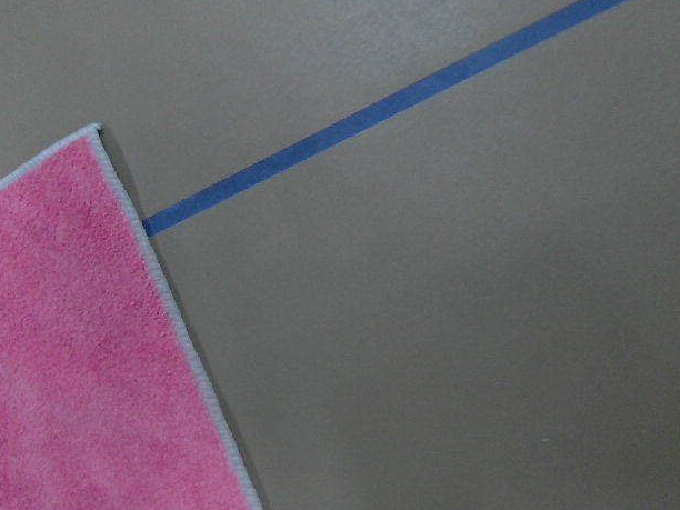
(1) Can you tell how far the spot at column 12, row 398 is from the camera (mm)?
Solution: 268
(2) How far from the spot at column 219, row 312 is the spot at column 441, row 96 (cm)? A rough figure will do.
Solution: 15
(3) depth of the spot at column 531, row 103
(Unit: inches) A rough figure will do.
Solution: 9
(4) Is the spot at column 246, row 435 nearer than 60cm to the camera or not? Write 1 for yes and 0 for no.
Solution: 1
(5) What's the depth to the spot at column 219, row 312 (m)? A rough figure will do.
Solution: 0.25
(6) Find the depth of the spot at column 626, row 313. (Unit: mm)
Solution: 217
